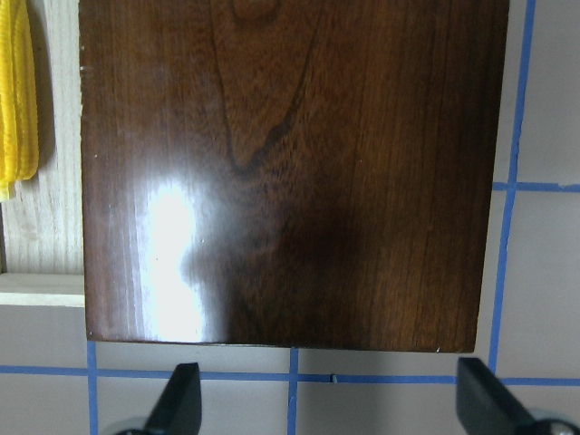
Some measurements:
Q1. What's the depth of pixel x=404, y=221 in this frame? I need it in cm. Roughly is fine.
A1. ~27 cm

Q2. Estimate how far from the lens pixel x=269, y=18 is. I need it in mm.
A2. ~251 mm

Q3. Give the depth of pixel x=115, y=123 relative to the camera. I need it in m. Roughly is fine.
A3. ~0.26 m

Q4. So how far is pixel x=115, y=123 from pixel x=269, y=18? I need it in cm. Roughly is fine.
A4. ~11 cm

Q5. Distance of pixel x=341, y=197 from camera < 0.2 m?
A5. no

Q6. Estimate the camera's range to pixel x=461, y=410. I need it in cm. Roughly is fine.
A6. ~14 cm

